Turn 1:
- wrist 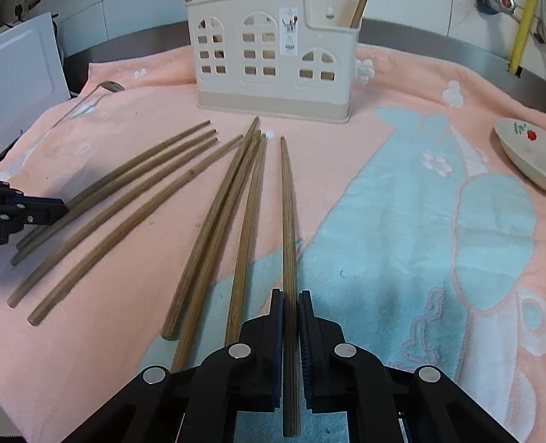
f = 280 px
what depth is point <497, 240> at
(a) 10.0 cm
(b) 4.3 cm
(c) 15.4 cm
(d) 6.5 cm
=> c
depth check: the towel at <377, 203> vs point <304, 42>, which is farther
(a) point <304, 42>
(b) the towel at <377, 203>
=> a
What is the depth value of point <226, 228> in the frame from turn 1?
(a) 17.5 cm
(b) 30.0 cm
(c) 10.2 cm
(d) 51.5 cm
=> a
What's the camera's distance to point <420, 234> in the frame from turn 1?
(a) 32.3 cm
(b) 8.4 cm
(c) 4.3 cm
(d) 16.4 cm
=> d
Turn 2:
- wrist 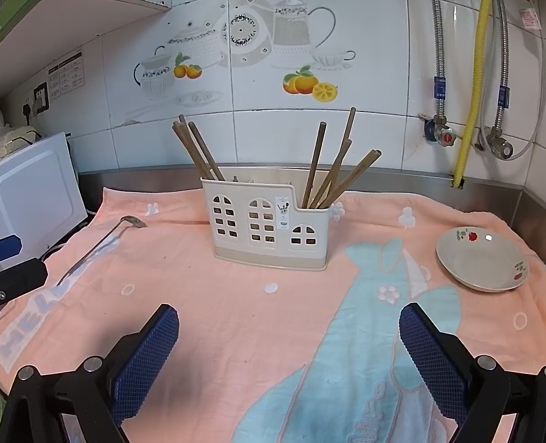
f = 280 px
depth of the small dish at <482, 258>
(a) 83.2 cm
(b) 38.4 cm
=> b
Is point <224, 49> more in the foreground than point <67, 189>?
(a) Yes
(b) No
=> a
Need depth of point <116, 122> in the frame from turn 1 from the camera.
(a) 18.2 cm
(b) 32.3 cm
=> b
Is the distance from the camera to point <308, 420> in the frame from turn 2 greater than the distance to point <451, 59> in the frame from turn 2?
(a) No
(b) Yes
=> a
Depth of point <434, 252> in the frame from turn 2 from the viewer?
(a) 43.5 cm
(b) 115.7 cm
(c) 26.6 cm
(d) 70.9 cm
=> a
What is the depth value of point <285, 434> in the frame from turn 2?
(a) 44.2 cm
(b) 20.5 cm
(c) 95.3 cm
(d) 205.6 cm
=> b
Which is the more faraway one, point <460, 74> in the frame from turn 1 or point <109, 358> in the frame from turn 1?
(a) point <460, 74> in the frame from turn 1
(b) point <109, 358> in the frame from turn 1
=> a
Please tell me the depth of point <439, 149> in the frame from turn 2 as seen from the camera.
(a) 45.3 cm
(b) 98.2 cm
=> a
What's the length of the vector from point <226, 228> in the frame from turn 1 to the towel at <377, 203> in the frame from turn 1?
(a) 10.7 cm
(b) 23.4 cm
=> a
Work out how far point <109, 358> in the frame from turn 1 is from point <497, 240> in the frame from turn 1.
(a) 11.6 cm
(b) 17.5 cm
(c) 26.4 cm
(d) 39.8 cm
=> c
